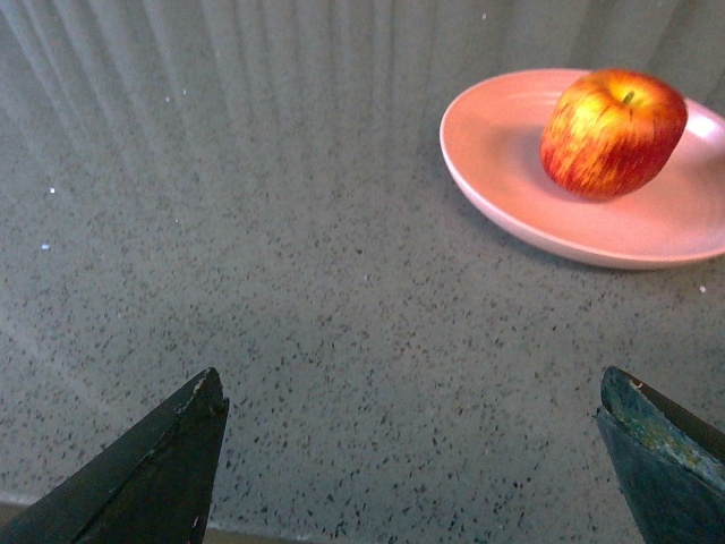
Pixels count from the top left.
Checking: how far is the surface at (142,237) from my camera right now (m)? approximately 0.275 m
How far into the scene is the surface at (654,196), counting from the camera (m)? approximately 0.284 m
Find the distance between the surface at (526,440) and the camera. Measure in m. approximately 0.192 m
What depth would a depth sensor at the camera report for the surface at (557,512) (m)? approximately 0.174 m
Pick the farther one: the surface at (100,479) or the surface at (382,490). the surface at (382,490)
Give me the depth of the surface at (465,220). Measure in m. approximately 0.278 m
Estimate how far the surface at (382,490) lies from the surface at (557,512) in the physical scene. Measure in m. approximately 0.069 m
